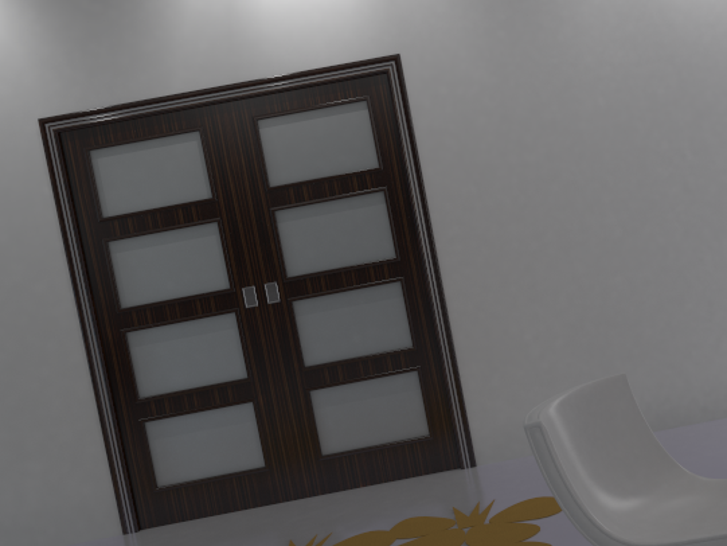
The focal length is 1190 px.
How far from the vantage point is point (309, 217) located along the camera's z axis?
19.3ft

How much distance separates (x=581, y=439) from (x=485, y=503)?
2127 millimetres

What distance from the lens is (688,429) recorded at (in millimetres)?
5750

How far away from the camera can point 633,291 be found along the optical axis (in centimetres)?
579

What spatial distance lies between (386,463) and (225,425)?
815mm

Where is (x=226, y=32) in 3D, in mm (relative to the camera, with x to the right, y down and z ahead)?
(-656, -1156, 5799)

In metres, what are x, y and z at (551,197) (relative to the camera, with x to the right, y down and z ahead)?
(0.92, -0.37, 5.78)

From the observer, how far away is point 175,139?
589 cm

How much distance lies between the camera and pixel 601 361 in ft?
19.1

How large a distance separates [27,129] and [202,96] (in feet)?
2.79

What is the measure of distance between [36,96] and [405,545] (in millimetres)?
2794

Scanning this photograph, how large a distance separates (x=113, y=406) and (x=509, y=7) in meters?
2.74

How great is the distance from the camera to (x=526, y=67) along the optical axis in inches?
226

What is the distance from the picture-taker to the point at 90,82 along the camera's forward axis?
5.85 m

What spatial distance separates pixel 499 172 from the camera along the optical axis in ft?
19.0

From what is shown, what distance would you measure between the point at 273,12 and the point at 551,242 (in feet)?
5.74

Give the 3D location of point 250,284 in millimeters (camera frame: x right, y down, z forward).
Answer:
(-547, 54, 5913)

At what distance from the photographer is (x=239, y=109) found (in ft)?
19.2
